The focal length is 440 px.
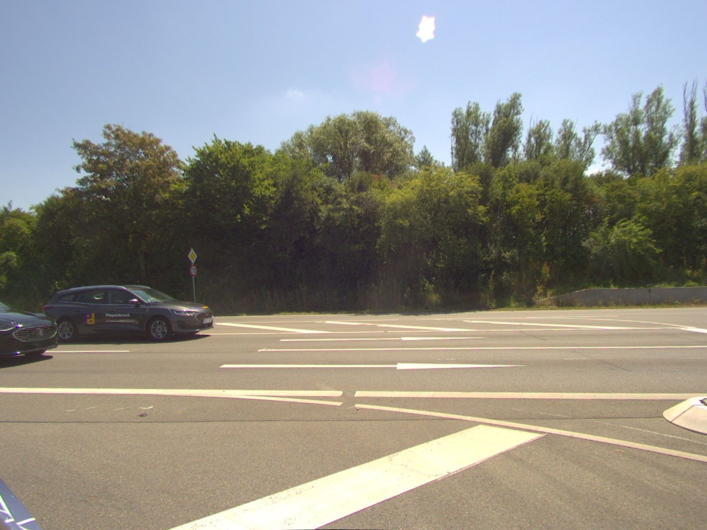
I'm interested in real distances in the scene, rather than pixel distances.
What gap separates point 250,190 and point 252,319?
26.9 ft

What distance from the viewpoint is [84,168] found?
969 inches

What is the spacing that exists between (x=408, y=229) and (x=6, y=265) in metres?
25.5

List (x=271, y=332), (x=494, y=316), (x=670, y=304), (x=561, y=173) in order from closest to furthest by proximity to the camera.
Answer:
(x=271, y=332)
(x=494, y=316)
(x=670, y=304)
(x=561, y=173)

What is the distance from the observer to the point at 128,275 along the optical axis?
82.3 ft

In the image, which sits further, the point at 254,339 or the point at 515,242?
the point at 515,242

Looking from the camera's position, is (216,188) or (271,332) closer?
(271,332)

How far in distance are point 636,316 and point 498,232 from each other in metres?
9.85

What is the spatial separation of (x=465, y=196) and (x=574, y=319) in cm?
856

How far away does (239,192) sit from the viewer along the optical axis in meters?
25.5

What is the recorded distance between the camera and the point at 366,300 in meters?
22.6

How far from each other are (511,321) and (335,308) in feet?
33.0

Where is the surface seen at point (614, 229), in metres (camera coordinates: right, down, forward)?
(13.56, -1.79, 23.34)

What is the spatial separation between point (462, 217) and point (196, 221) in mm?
14152

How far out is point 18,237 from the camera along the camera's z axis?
94.4 ft

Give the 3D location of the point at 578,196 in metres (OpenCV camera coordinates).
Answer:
(12.18, -3.60, 24.27)

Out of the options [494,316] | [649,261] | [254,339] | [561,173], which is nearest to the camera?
[254,339]

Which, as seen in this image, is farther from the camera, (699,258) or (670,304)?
(699,258)

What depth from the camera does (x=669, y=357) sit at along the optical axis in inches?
286

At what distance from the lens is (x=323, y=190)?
2572cm

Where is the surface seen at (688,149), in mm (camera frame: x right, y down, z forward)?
(24579, -8285, 33158)

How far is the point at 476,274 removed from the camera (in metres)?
23.4

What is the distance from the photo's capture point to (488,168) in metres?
23.9
